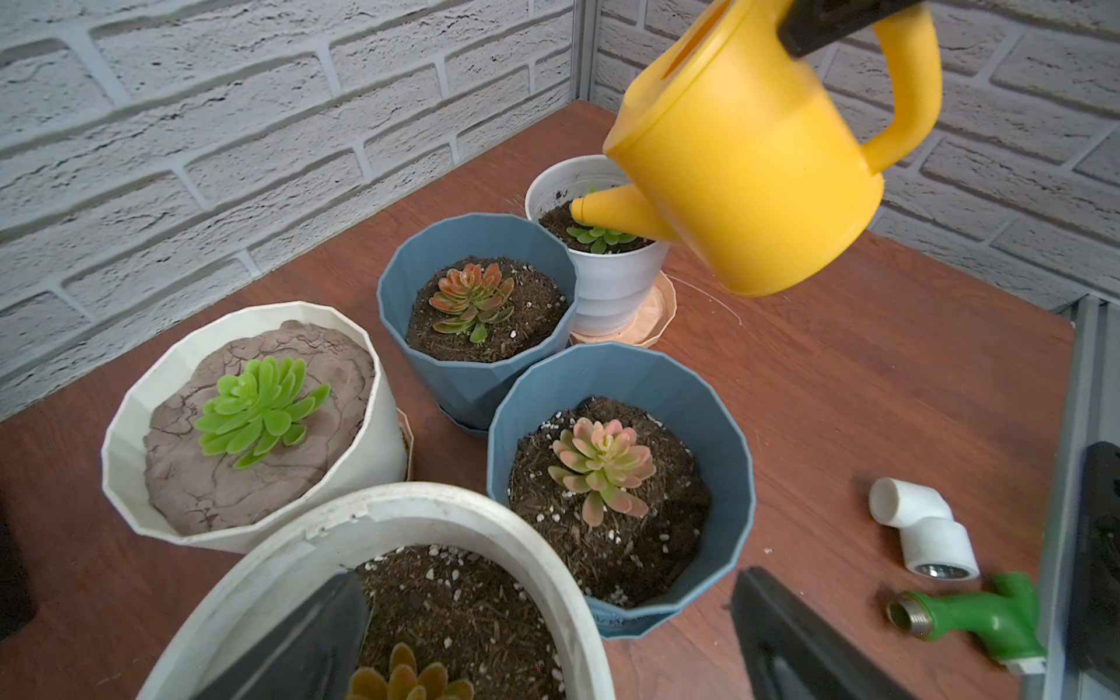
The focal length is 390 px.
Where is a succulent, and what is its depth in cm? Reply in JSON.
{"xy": [251, 414], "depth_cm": 21.4}
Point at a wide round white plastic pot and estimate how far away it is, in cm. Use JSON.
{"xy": [382, 518], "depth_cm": 17.8}
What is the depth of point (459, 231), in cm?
30.9
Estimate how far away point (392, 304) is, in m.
0.278
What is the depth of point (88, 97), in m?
0.310
